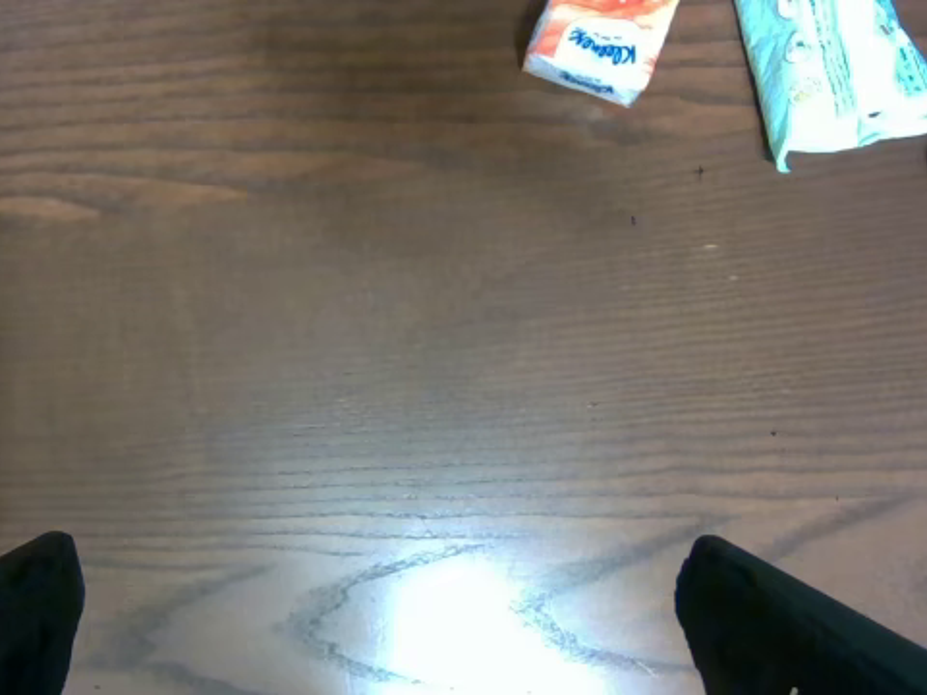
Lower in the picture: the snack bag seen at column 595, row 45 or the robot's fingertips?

In the picture, the robot's fingertips appear lower than the snack bag seen at column 595, row 45.

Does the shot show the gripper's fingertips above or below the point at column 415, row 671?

In the shot, the gripper's fingertips are above the point at column 415, row 671.

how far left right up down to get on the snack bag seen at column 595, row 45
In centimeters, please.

You point straight at the snack bag seen at column 595, row 45 after moving 9.4 centimetres to the right and 7.2 centimetres up.

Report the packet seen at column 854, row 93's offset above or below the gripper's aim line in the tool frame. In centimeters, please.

In the eye-in-hand camera, the up/down gap between the gripper's aim and the packet seen at column 854, row 93 is 5.4 centimetres up.

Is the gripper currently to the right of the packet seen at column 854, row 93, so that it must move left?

No.

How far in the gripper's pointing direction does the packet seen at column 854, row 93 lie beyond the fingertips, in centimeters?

The approach-axis offset between the TCP and the packet seen at column 854, row 93 is 22.0 centimetres.

